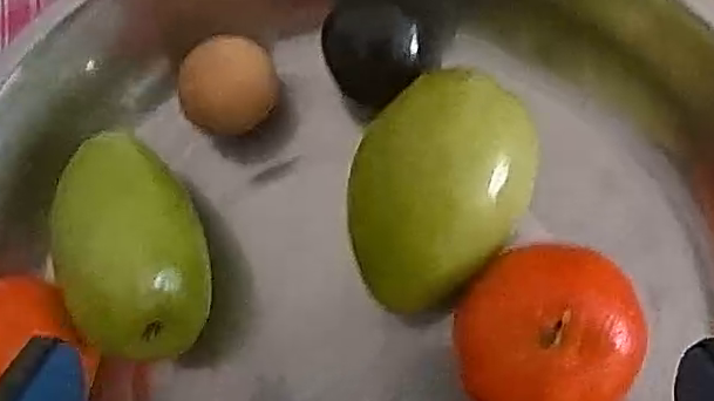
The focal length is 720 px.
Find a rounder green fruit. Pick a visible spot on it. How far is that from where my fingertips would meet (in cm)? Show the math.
Where the fingertips would meet: pixel (381, 338), depth ≈ 12.9 cm
Rounder green fruit: pixel (440, 183), depth ≈ 14.4 cm
Ahead = object depth - fingertip depth = 14.4 - 12.9 = 1.5 cm
Right of the fingertips ≈ 1.2 cm
Down from the fingertips ≈ -2.8 cm
Distance = sqrt(ahead^2 + right^2 + down^2) = sqrt(1.5^2 + 1.2^2 + (-2.8)^2) = 3.4 cm
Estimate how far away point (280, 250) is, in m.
0.178
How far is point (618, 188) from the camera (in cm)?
16.9
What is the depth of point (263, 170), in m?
0.185
